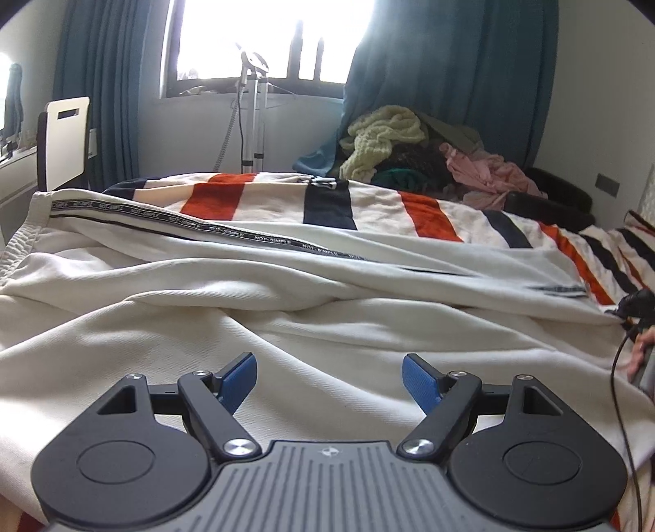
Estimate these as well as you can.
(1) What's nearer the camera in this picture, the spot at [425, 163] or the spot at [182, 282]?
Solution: The spot at [182, 282]
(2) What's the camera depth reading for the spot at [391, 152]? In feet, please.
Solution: 4.1 ft
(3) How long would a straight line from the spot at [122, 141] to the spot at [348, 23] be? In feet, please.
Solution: 4.8 ft
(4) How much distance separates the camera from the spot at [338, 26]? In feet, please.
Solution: 4.3 ft
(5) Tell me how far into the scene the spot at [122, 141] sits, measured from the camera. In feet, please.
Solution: 4.2 ft
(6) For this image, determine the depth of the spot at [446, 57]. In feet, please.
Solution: 4.2 ft
